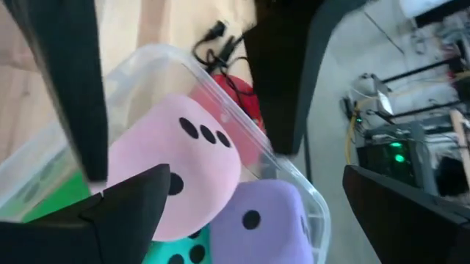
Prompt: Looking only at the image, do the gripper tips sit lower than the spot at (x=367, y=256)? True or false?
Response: False.

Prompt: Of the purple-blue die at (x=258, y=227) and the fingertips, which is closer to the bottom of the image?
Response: The purple-blue die at (x=258, y=227).

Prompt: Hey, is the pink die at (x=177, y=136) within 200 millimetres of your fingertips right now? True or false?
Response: True.

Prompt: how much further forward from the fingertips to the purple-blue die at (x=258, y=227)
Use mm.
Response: 52 millimetres.

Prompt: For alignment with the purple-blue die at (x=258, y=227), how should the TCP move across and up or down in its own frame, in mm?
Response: Right 8 millimetres / down 79 millimetres.

